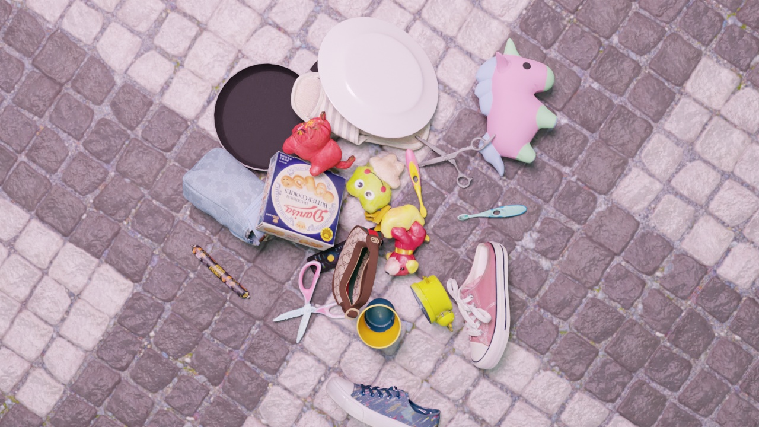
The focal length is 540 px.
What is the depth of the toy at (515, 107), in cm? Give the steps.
Edge pixels: (510, 38), (517, 160)
Real span parallel to the image plane ~ 22.6 cm
Span in pixels = sqrt((517 - 510)**2 + (160 - 38)**2) = 122 px
Depth = focal length * real span / span in pixels = 540 * 22.6 / 122 = 100.0 cm
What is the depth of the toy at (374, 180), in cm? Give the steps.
Edge pixels: (351, 195), (395, 155)
Real span parallel to the image plane ~ 11.5 cm
Span in pixels = sqrt((395 - 351)**2 + (195 - 155)**2) = 59 px
Depth = focal length * real span / span in pixels = 540 * 11.5 / 59 = 105.3 cm
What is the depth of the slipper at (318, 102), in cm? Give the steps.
Edge pixels: (292, 87), (421, 147)
Real span parallel to the image plane ~ 26.6 cm
Span in pixels = sqrt((421 - 292)**2 + (147 - 87)**2) = 142 px
Depth = focal length * real span / span in pixels = 540 * 26.6 / 142 = 101.2 cm
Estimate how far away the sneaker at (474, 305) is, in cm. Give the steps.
Edge pixels: (478, 243), (482, 369)
Real span parallel to the image plane ~ 23.5 cm
Span in pixels = sqrt((482 - 478)**2 + (369 - 243)**2) = 126 px
Depth = focal length * real span / span in pixels = 540 * 23.5 / 126 = 100.7 cm
